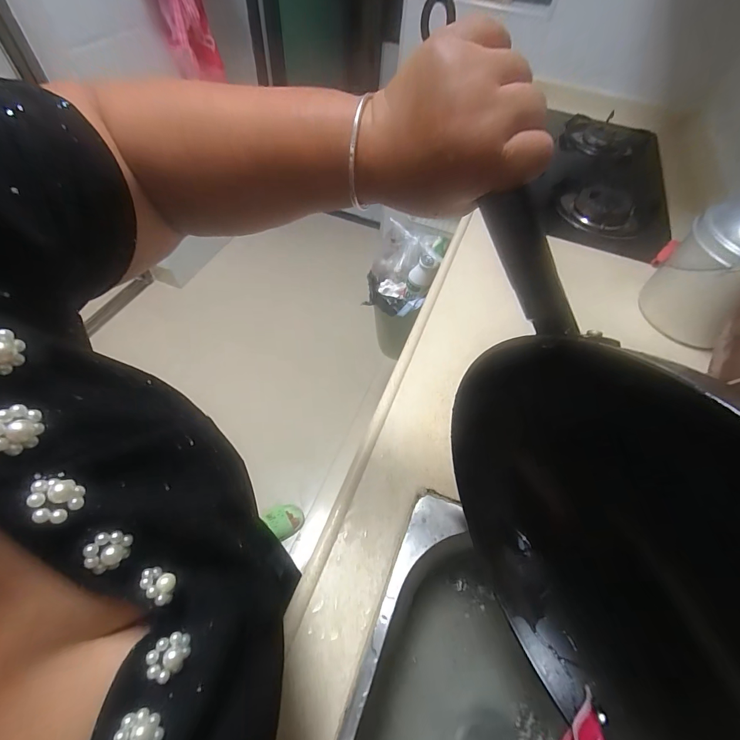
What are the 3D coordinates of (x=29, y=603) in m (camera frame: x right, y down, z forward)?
(-0.142, 0.097, 0.154)

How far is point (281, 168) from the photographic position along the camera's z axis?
0.235 m

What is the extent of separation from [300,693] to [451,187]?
0.469 metres

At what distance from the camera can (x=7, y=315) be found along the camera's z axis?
0.525ft

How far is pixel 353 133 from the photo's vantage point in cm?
21.2

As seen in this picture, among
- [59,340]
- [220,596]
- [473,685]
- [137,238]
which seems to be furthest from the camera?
[473,685]

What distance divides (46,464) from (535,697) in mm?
562

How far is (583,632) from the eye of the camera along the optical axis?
0.365m

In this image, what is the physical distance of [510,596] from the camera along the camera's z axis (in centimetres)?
40.8

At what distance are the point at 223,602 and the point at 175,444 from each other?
9.5 cm

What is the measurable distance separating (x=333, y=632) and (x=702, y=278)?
0.787 meters

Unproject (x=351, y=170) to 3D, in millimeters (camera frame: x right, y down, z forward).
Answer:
(-11, -119, 219)

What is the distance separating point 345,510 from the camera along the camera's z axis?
1.572 feet

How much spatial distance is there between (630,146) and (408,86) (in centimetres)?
147.9

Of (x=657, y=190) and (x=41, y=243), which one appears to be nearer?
(x=41, y=243)

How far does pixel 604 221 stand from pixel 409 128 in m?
0.988

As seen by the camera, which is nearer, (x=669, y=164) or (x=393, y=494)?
(x=393, y=494)

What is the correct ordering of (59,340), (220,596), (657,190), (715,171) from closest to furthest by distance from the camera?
(59,340)
(220,596)
(657,190)
(715,171)

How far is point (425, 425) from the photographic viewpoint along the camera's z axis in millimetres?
566

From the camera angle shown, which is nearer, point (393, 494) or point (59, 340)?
point (59, 340)

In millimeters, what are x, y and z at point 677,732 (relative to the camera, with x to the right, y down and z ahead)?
(247, 291, 297)

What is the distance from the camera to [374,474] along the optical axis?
50.9 centimetres

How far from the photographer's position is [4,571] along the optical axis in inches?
5.83
